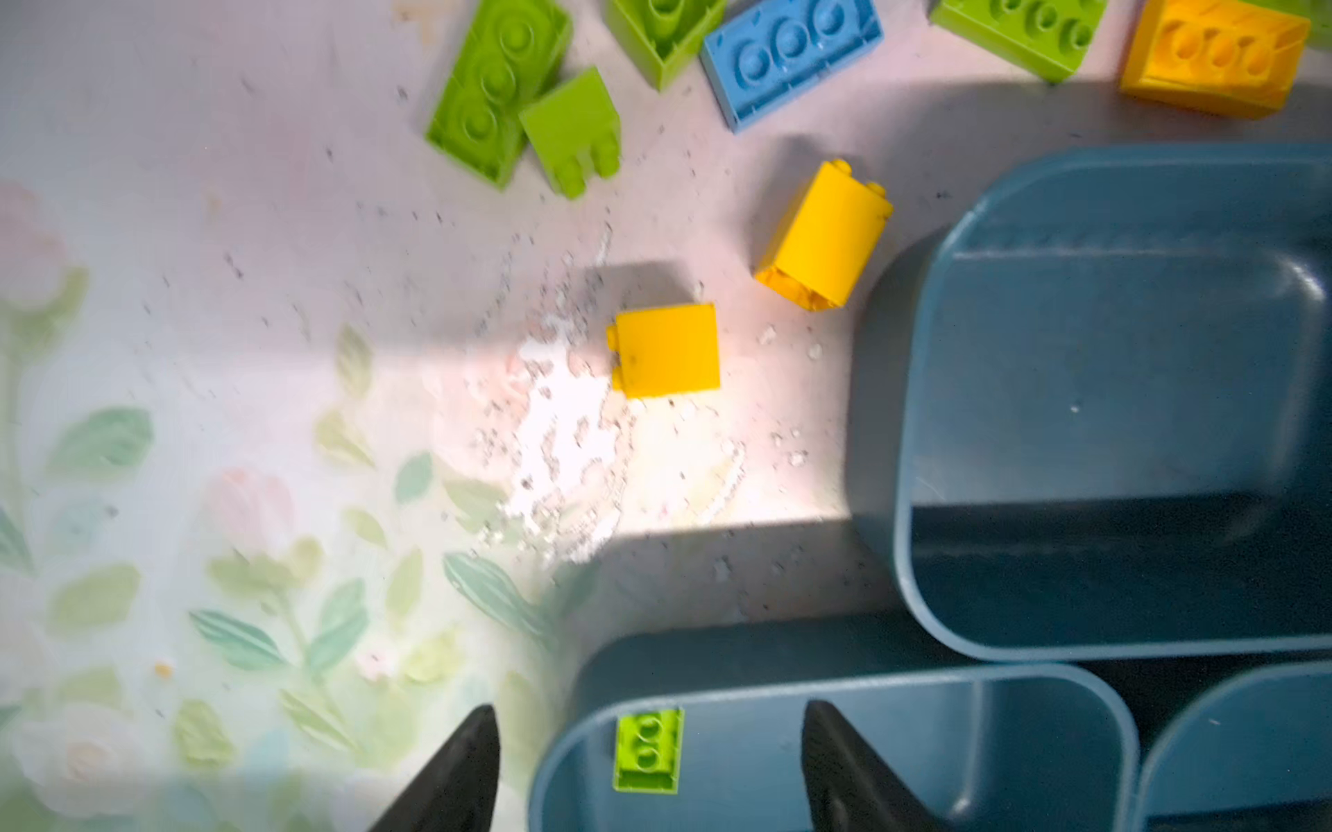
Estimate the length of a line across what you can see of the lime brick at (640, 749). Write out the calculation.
Actual span: about 3.3 cm
Opposite edges: (615, 748), (680, 752)
Apparent span = sqrt((680 - 615)^2 + (752 - 748)^2) = 65 px
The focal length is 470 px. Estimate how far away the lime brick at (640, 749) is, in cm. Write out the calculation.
Distance = focal length * actual span / apparent span = 470 * 3.3 / 65 = 23.9 cm
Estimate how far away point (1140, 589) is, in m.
0.218
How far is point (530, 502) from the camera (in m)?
0.225
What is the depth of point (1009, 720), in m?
0.230
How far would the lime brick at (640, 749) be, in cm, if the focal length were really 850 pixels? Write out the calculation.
Distance = focal length * actual span / apparent span = 850 * 3.3 / 65 = 43.2 cm
